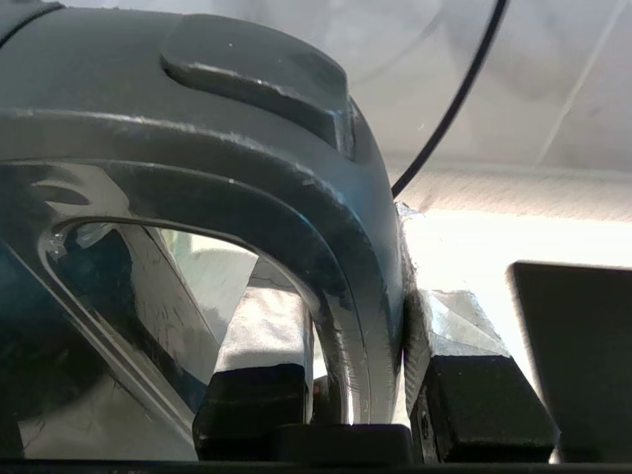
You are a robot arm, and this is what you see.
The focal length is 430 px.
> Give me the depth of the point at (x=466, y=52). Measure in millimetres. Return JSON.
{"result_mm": 276}
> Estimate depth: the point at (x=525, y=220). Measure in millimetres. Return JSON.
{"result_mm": 376}
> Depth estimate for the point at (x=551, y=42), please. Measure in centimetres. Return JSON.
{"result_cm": 27}
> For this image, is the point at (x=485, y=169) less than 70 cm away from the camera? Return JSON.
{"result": true}
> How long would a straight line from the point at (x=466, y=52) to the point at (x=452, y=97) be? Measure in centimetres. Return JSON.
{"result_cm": 3}
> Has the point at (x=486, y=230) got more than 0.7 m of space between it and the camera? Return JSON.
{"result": false}
